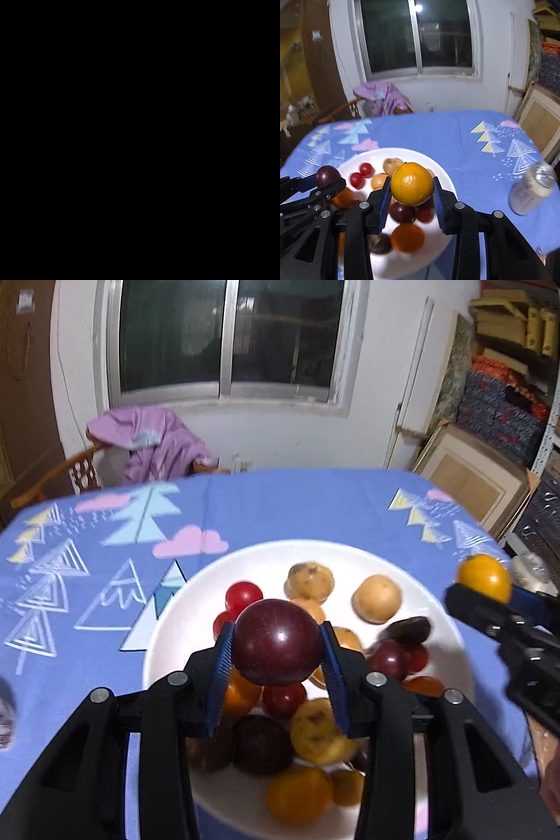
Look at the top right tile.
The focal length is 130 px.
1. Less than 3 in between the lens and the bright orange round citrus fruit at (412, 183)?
no
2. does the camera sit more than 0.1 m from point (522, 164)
yes
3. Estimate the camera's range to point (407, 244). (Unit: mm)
126 mm
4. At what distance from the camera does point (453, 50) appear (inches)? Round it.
40 in
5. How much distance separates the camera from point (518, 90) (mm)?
973 mm
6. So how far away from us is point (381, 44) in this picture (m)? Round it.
1.02 m
